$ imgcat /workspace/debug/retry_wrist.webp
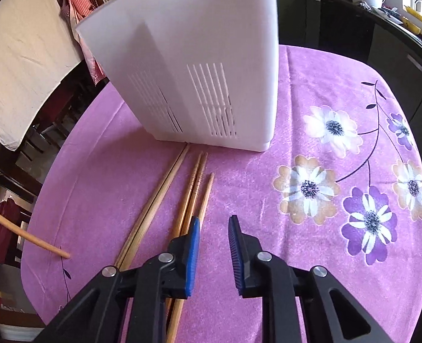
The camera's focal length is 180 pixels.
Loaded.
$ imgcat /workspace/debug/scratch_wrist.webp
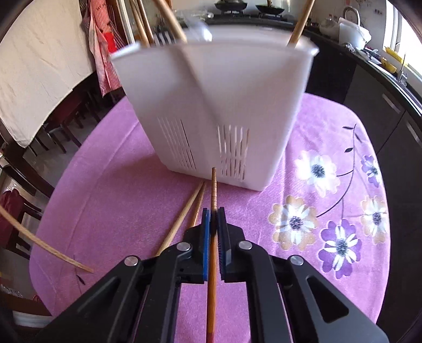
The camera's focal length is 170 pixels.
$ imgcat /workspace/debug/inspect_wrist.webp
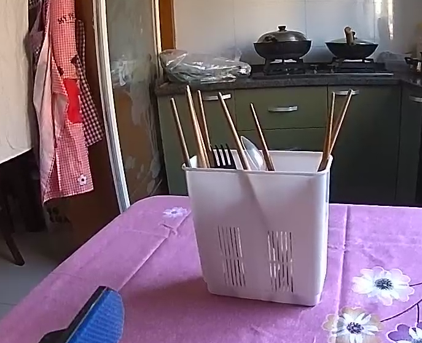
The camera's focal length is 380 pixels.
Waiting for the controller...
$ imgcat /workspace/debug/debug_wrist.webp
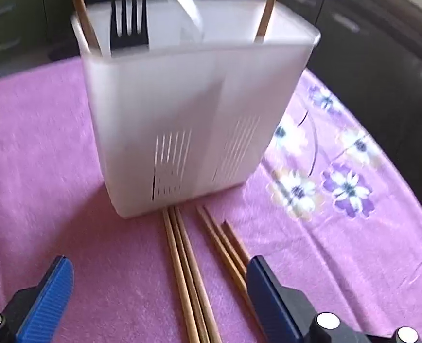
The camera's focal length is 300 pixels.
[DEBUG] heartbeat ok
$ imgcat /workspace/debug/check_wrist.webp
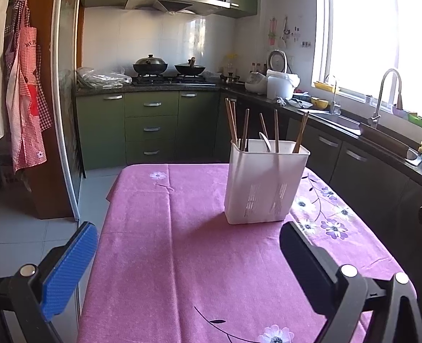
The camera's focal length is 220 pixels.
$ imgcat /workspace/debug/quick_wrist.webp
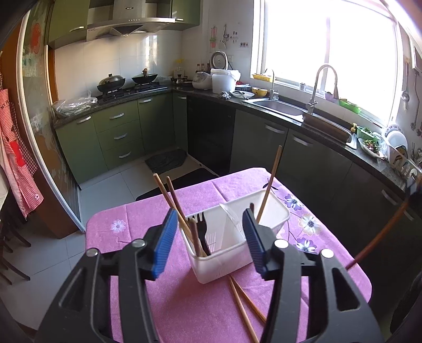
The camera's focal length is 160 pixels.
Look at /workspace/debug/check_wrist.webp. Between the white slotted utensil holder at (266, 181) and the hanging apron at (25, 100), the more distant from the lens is the hanging apron.
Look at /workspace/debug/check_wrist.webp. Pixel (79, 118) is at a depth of one thousand five hundred twenty-six millimetres.
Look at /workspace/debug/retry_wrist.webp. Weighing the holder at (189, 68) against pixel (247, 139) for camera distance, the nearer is the holder at (189, 68).
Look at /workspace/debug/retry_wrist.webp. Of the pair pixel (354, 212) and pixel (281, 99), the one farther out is pixel (281, 99).
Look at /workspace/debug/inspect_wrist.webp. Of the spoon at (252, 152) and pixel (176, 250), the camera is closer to the spoon at (252, 152).
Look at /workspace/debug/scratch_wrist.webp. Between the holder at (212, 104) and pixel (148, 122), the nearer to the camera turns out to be the holder at (212, 104).
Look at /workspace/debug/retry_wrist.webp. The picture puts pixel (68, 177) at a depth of two hundred twenty-seven millimetres.
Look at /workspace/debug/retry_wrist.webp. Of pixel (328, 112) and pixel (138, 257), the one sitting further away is pixel (328, 112).
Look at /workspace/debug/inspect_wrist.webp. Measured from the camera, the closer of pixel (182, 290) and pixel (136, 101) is pixel (182, 290).
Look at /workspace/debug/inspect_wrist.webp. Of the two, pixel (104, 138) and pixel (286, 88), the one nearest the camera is pixel (104, 138).
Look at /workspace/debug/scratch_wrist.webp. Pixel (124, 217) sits one hundred eighty-five millimetres from the camera.
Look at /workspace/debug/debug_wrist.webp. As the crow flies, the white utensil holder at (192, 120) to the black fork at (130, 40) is sixty-seven millimetres.
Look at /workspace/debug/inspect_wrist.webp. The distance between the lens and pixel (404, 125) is one thousand seven hundred sixty-four millimetres.
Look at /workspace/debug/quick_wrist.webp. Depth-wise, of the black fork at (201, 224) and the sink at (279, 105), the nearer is the black fork.
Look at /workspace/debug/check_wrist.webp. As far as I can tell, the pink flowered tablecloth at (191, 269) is three hundred twenty-six millimetres from the camera.
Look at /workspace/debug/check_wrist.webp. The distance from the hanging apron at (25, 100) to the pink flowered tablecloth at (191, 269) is one thousand one hundred thirty-five millimetres.
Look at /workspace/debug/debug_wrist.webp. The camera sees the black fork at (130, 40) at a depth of one hundred seventy-five millimetres.
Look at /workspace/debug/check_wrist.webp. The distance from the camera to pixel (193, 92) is one thousand eight hundred sixty-four millimetres.
